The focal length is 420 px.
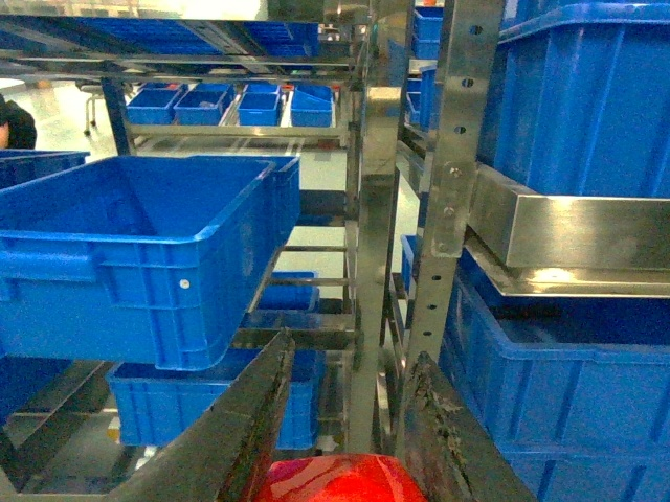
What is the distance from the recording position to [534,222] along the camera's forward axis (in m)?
0.376

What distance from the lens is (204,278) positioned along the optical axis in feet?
1.441

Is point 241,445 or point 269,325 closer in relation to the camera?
point 241,445

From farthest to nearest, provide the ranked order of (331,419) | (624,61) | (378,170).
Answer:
1. (331,419)
2. (378,170)
3. (624,61)

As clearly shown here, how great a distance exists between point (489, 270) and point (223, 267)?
0.299 m

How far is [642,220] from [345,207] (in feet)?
2.861

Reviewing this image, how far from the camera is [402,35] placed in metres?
0.403

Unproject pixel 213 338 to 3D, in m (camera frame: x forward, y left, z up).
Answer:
(0.475, 0.143, -0.084)

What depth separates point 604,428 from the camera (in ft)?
1.937

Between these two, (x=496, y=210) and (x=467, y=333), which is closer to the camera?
(x=496, y=210)

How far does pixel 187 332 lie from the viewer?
1.494 ft

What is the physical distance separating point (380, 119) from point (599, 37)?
0.653ft

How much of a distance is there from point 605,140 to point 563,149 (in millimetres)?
33

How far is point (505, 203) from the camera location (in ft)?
1.313

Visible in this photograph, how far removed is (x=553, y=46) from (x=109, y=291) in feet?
1.553

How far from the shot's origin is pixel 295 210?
3.542ft

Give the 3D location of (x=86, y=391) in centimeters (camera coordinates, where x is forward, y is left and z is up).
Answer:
(98.7, 59.4, -29.9)

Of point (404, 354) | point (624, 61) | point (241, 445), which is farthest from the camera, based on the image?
point (404, 354)

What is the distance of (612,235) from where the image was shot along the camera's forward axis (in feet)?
1.237

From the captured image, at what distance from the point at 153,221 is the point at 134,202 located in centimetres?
4.9

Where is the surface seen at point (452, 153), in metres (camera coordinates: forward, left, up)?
(0.477, -0.128, 0.127)

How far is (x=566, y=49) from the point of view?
339mm
